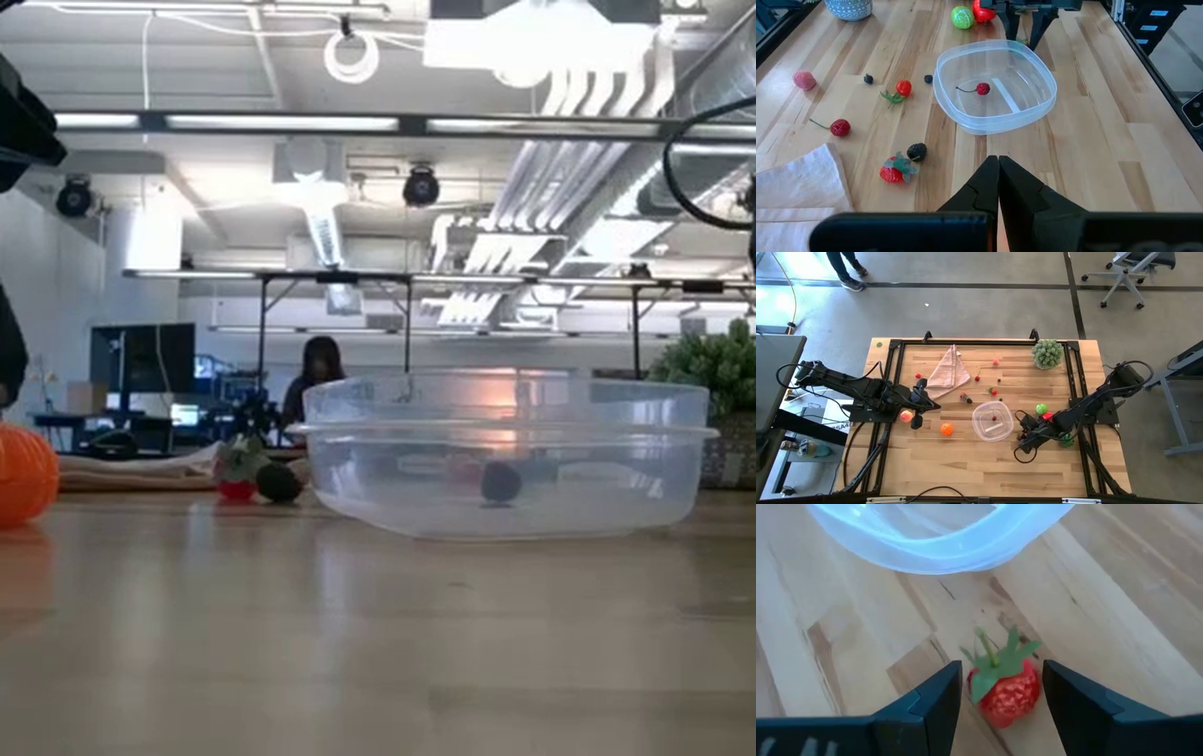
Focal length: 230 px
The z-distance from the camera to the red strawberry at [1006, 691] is 10.4 centimetres.
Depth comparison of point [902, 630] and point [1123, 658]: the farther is point [902, 630].
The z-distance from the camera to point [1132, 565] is 10.6 centimetres.
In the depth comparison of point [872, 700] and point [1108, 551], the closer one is point [1108, 551].
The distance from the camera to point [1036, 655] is 11.5 centimetres.
